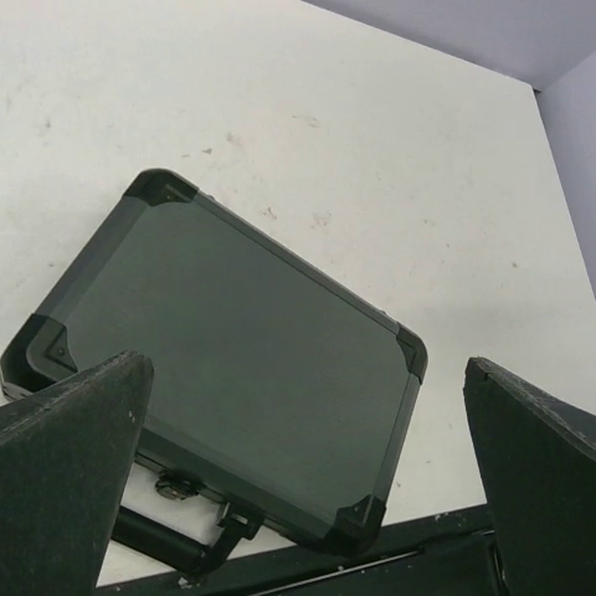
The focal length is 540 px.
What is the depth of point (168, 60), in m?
0.609
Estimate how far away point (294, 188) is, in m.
0.643
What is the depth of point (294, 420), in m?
0.439
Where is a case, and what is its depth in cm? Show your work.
Position in the image: (292, 369)
Edges: (67, 269), (392, 474)
Size in pixels = √((392 - 67)² + (474 - 269)²) = 384 px
Real size ≈ 31.3 cm
Distance = focal length · real size / size in pixels = 540 · 31.3 / 384 = 44.0 cm
